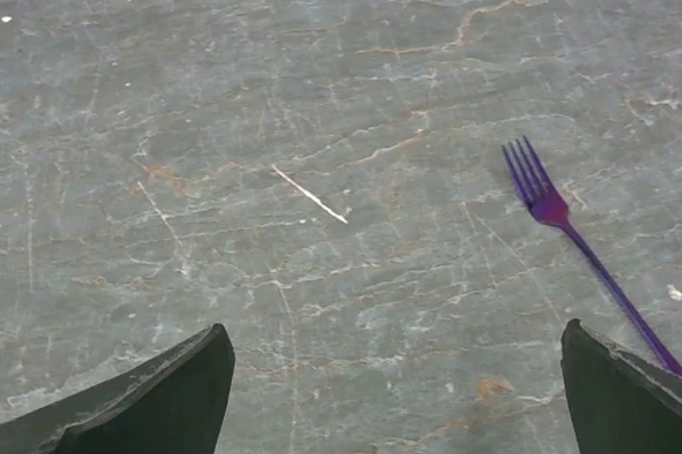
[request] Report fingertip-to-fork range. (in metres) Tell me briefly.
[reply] Around 0.247 m, I'd say.
